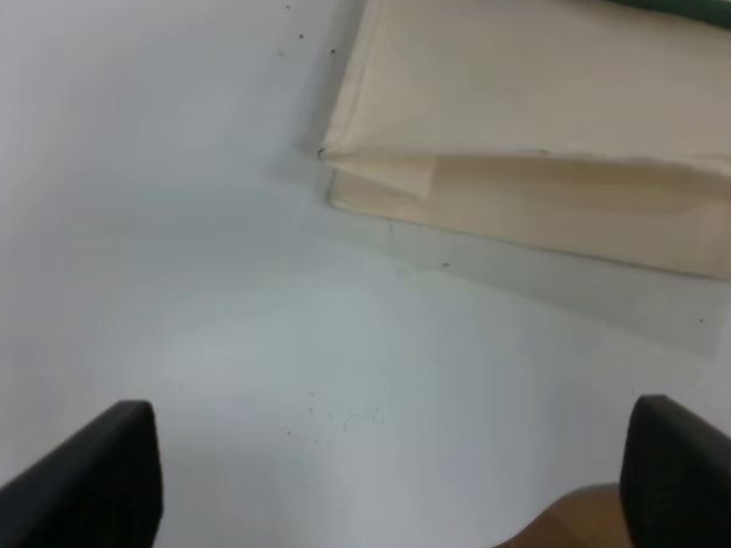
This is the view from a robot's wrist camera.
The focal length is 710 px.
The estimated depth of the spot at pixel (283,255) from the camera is 402mm.
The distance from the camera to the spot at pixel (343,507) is 339mm.
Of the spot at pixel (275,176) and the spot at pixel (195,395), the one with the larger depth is the spot at pixel (275,176).
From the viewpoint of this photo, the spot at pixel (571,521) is 331mm away.
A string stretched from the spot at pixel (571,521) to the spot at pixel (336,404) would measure 122mm.
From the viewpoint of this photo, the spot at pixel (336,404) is 362mm away.
